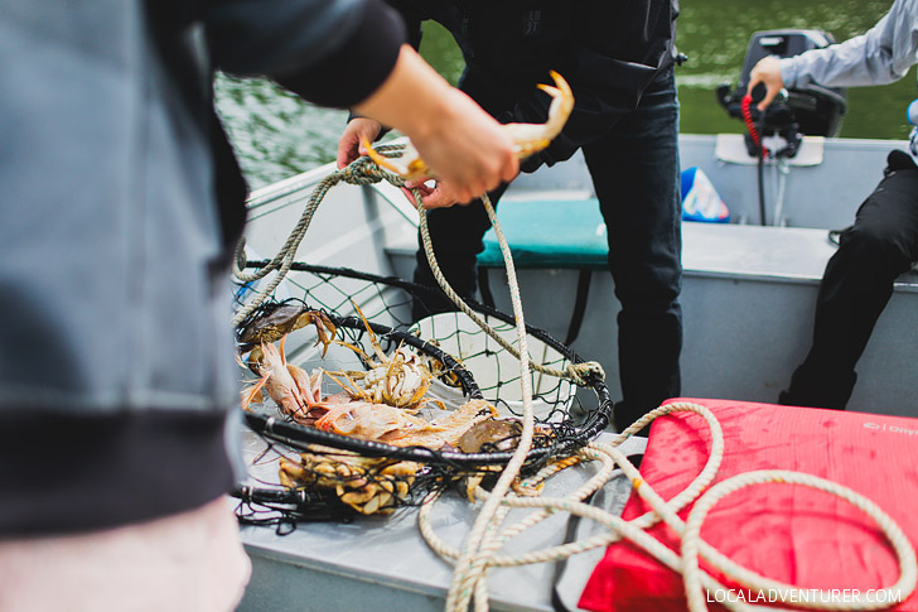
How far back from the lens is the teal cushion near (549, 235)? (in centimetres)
Around 234.9cm
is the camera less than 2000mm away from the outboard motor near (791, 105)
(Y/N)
N
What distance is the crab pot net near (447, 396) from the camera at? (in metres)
Around 1.745m
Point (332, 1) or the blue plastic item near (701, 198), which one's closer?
Point (332, 1)
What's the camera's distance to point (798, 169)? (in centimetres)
Around 294.5cm
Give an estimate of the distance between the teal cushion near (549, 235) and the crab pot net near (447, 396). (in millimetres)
Around 781mm
